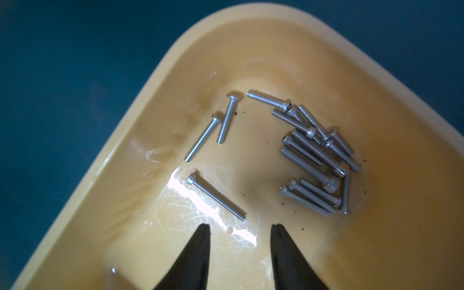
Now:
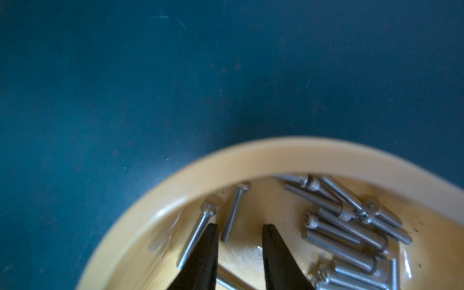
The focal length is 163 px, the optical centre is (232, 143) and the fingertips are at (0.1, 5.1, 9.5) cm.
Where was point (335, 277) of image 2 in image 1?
[299, 186]
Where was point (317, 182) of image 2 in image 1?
[294, 109]
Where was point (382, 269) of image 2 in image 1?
[335, 184]
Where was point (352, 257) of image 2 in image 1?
[313, 172]
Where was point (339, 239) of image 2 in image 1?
[306, 158]
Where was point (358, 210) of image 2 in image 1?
[322, 137]
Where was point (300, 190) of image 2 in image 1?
[281, 115]
